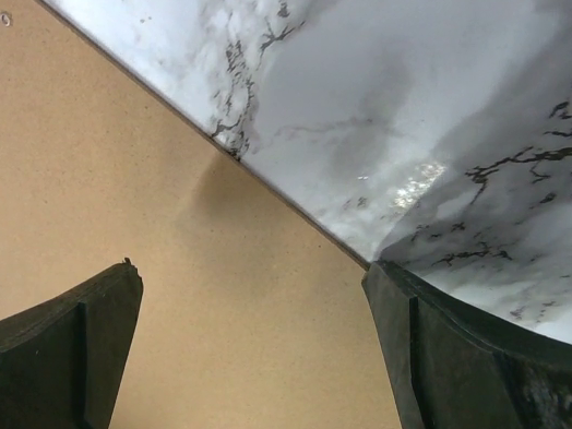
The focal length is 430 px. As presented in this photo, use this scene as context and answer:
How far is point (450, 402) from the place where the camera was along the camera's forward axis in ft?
0.284

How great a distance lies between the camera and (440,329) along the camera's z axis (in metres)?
0.091

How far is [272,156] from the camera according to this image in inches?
5.57

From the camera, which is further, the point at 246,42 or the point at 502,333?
the point at 246,42

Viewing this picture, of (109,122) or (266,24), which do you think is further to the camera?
(109,122)

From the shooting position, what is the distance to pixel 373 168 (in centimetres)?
12.8

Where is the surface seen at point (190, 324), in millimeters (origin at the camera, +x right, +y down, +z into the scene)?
(-47, 54, 209)

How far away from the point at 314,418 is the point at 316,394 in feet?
0.063

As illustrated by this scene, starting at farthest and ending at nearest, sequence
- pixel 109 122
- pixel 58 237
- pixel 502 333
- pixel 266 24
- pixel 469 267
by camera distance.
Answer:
pixel 58 237, pixel 109 122, pixel 469 267, pixel 266 24, pixel 502 333

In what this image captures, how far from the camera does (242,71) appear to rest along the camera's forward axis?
0.125m

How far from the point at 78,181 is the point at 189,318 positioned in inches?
3.21

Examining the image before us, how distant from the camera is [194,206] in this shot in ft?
0.547

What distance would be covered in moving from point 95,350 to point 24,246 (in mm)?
146

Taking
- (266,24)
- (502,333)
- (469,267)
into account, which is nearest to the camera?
(502,333)

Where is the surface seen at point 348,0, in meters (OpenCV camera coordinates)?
(0.015, -0.050, 0.100)

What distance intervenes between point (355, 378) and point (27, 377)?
0.144 meters

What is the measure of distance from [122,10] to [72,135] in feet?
0.200

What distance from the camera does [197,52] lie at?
0.128m

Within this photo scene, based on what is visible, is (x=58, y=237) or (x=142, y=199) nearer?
(x=142, y=199)

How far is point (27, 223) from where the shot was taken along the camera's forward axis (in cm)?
21.1

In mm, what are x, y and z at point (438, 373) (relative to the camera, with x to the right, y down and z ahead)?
(33, 34, 93)

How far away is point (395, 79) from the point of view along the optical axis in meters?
0.107

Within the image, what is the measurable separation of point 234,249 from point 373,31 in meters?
0.100
